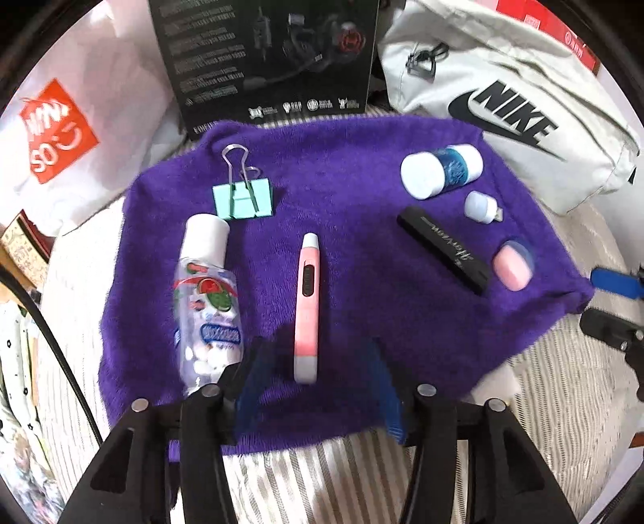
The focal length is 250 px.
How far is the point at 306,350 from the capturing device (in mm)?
121

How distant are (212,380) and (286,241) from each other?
10.1 centimetres

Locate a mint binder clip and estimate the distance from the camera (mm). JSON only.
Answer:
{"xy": [244, 200], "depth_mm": 165}

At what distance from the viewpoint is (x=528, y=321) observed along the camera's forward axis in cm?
12.6

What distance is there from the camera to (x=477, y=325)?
13.8cm

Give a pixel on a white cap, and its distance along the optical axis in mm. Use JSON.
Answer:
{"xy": [205, 240], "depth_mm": 136}

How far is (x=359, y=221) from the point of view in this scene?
0.171m

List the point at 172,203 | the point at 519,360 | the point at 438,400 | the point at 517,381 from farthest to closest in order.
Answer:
the point at 172,203
the point at 519,360
the point at 517,381
the point at 438,400

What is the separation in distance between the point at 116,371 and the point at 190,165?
0.157 metres

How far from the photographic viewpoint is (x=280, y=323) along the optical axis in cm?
14.3

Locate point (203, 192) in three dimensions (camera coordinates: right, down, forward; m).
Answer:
(-0.092, -0.070, 0.175)

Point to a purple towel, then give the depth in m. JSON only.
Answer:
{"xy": [342, 226], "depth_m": 0.169}

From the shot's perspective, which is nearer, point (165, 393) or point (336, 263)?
point (165, 393)

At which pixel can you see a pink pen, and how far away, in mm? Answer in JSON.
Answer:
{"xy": [308, 306], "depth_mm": 131}

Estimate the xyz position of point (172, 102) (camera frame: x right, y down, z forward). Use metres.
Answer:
(-0.157, -0.190, 0.178)

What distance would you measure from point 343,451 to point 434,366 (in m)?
0.073

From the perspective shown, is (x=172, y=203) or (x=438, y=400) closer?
(x=438, y=400)

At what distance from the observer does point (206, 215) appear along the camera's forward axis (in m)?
0.141

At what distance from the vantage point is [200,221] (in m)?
0.139

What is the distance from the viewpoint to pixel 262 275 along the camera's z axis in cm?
15.5

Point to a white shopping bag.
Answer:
(81,133)

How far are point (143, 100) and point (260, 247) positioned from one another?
0.638ft
